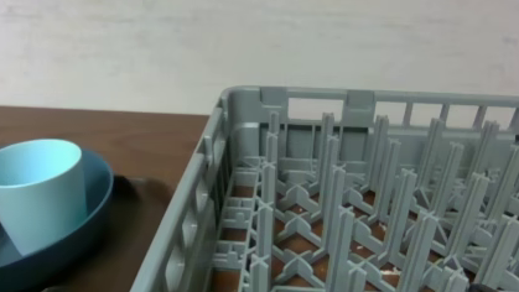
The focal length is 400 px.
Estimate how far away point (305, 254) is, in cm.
33.5
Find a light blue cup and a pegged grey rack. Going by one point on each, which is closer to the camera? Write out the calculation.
Light blue cup: pixel (36, 189), depth ≈ 28.4 cm
Pegged grey rack: pixel (461, 224), depth ≈ 33.4 cm
Depths: 28.4 < 33.4
Answer: light blue cup
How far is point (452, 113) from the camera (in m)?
0.518
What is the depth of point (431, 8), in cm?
51.1
